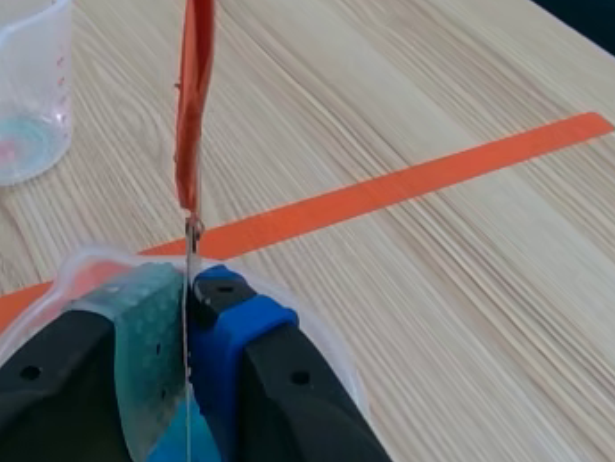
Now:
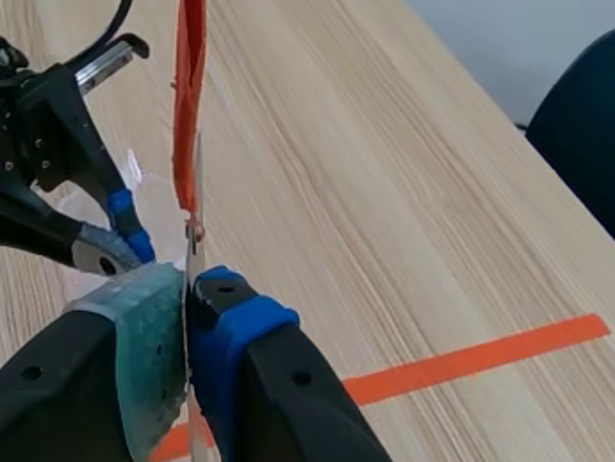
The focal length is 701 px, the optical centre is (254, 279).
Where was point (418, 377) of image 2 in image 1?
[393, 190]
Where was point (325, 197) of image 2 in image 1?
[243, 21]
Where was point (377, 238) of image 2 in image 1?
[314, 55]
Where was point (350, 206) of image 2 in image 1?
[276, 27]
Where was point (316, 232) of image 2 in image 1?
[237, 55]
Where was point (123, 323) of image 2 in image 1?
on the gripper
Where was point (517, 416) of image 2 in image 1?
[529, 221]
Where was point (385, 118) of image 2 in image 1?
out of view
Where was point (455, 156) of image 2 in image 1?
out of view
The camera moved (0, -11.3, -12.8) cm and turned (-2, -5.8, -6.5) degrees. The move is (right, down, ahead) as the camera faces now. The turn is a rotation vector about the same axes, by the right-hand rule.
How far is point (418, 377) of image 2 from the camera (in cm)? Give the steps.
Same point in image 1: (393, 190)
Lens distortion: small
Without the rotation = (393, 190) rotated by (2, 5.8, 6.5) degrees = (480, 183)
Parallax in y = 183 - 377 = -194 px
Pixels from centre = 183 - 279 = -96 px
Depth = (focal length * move down - pixels from centre * move ahead) / parallax = (701 * (-11.3) - (-96) * (-12.8)) / (-194) = (-7921.3 - 1228.8) / (-194) = -9150.1 / (-194) = 47.2 cm
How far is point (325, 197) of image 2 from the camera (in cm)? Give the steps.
Same point in image 1: (243, 21)
Lens distortion: small
Without the rotation = (243, 21) rotated by (2, 5.8, 6.5) degrees = (346, -4)
Parallax in y = -4 - 197 = -201 px
Pixels from centre = -4 - 279 = -283 px
Depth = (focal length * move down - pixels from centre * move ahead) / parallax = (701 * (-11.3) - (-283) * (-12.8)) / (-201) = (-7921.3 - 3622.4) / (-201) = -11543.7 / (-201) = 57.4 cm
